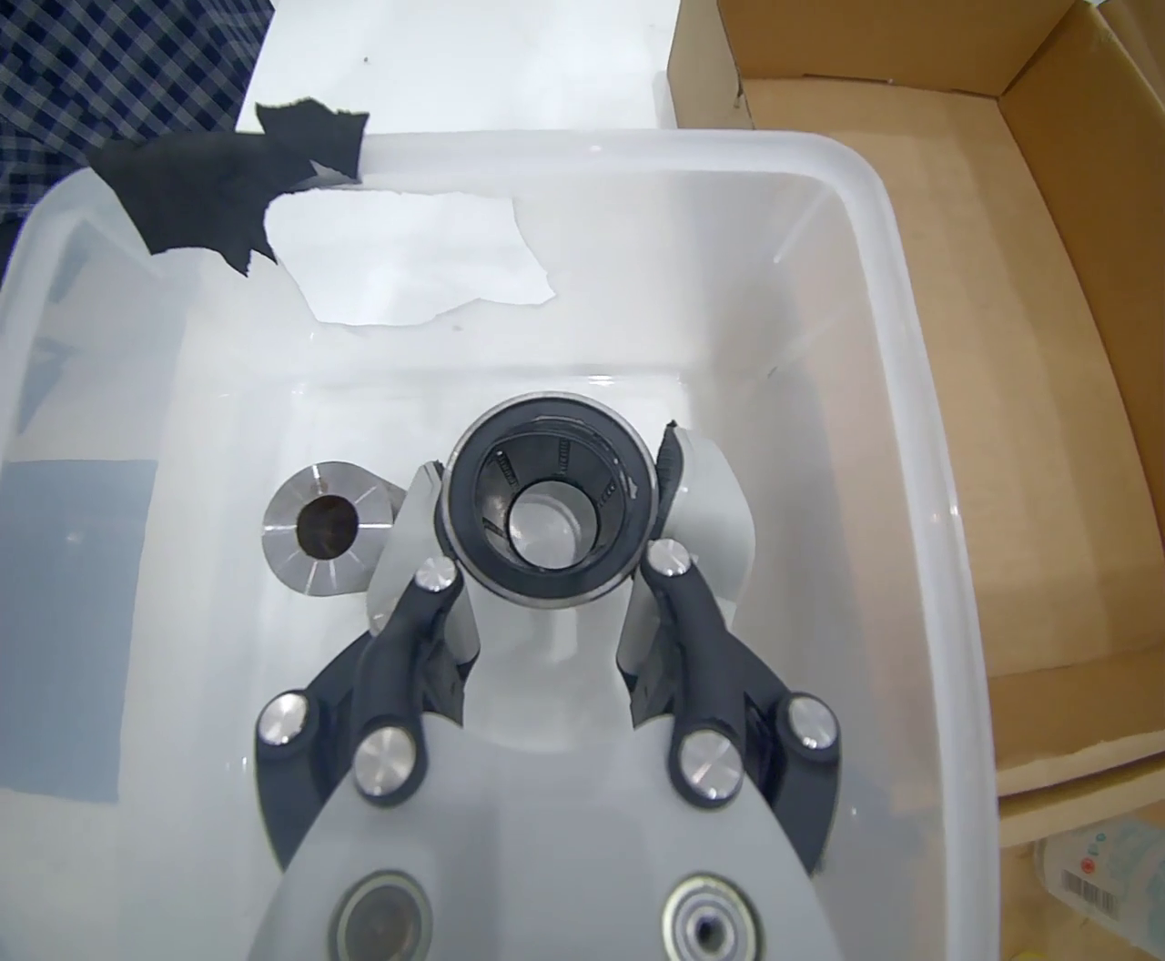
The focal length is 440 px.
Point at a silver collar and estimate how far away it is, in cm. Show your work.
Position in the image: (325, 526)
Endpoints: (299, 592), (351, 464)
Apparent span = sqrt((351 - 299)**2 + (592 - 464)**2) = 138 px
Physical span ~ 3.8 cm
Distance from the camera = focal length * physical span / apparent span = 440 * 3.8 / 138 = 12.1 cm
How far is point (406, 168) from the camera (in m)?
0.095
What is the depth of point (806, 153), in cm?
9.3
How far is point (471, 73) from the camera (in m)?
0.231
